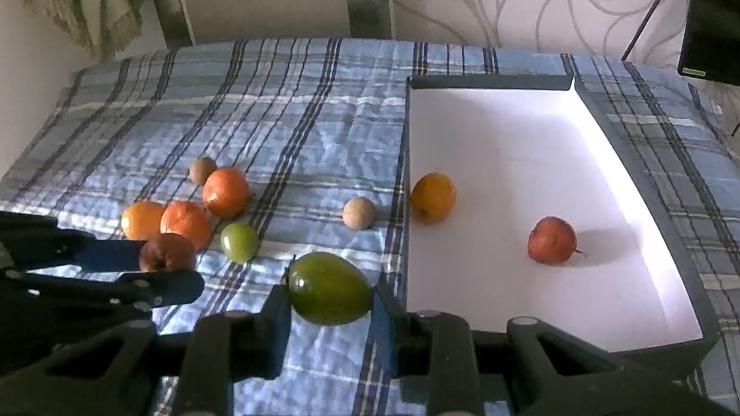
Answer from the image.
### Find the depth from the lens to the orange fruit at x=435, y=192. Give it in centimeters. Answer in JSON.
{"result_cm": 29.8}

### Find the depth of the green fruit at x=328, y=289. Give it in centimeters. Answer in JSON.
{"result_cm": 14.0}

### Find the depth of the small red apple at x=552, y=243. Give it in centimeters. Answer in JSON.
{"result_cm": 24.8}

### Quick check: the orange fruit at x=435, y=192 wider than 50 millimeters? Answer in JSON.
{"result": false}

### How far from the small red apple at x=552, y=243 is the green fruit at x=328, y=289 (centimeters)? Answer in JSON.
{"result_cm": 17.5}

